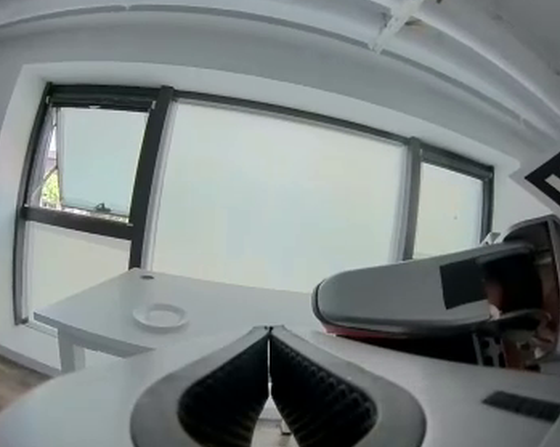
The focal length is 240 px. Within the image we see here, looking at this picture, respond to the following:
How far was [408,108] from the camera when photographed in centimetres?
122.3

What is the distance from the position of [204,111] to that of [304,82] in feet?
2.107

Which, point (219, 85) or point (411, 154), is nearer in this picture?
point (219, 85)

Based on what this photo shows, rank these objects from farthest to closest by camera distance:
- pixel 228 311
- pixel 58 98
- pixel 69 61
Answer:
pixel 58 98 → pixel 69 61 → pixel 228 311

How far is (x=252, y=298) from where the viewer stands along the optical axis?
90.3cm

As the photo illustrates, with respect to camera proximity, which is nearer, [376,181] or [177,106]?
[177,106]

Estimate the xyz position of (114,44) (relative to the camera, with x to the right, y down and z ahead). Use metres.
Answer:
(-0.881, -0.955, 0.934)

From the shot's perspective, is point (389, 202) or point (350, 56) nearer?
point (350, 56)

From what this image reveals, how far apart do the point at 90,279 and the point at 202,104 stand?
1.309 m

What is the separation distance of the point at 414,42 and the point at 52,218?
2251mm

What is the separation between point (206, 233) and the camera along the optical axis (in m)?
1.388

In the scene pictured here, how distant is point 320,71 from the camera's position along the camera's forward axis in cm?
112.8

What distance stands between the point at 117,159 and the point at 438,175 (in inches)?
89.43

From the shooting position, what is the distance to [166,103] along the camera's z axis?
1.239m

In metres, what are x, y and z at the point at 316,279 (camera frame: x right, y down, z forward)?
(0.233, 0.356, 1.513)

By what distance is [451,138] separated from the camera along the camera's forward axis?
137.4 centimetres

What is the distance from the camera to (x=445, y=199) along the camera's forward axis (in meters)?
1.641

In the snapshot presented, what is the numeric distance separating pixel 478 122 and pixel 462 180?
0.493m

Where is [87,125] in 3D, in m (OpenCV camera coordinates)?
(-1.298, -0.648, 1.282)

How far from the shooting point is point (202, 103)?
133.1cm

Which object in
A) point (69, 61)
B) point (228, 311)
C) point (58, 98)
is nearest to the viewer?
point (228, 311)

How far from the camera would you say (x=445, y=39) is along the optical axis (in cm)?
91.9

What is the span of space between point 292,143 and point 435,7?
41.13 inches
